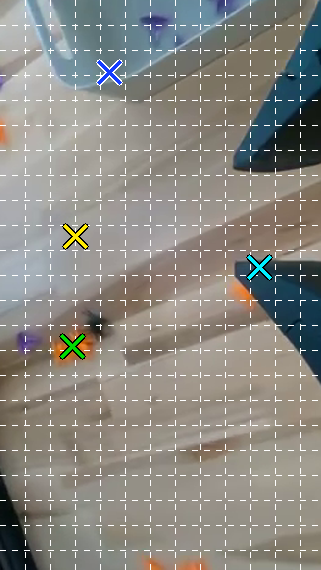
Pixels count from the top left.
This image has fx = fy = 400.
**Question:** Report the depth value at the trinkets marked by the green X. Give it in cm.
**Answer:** 41 cm

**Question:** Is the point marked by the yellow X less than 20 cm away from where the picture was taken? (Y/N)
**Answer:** N

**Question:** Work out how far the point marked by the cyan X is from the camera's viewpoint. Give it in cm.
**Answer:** 9 cm

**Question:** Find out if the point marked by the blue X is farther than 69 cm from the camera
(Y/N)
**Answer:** N

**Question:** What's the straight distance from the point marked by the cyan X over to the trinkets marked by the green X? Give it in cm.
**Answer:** 35 cm

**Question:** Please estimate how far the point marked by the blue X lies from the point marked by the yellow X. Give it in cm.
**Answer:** 15 cm

